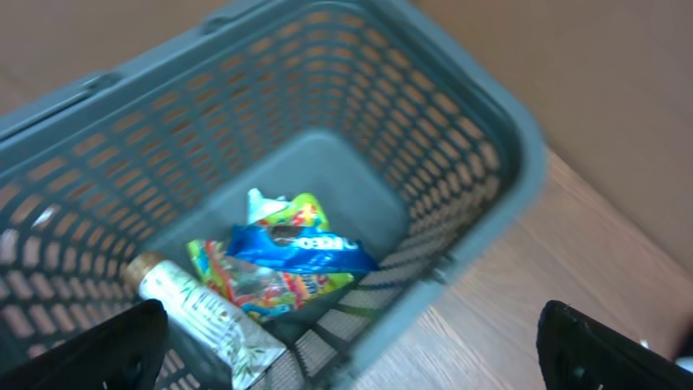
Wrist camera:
Input: My fingers vs the basket at (321, 98): how far apart, left to right?
Options: left: 3.9 cm | right: 3.9 cm
Output: left: 3.9 cm
Input: tcp to the white printed wrapper at (210, 319) along the approach axis, how far
Options: 23.4 cm | 48.1 cm | 11.4 cm
Output: 23.4 cm
Input: Estimate how far from the lens the basket at (321, 98) is.
Options: 48.8 cm | 32.0 cm
Output: 48.8 cm
Input: Relative to the gripper, how far over to the left or right is the blue packet at (297, 249)?
Options: left: 6.1 cm | right: 6.1 cm
Output: left: 6.1 cm
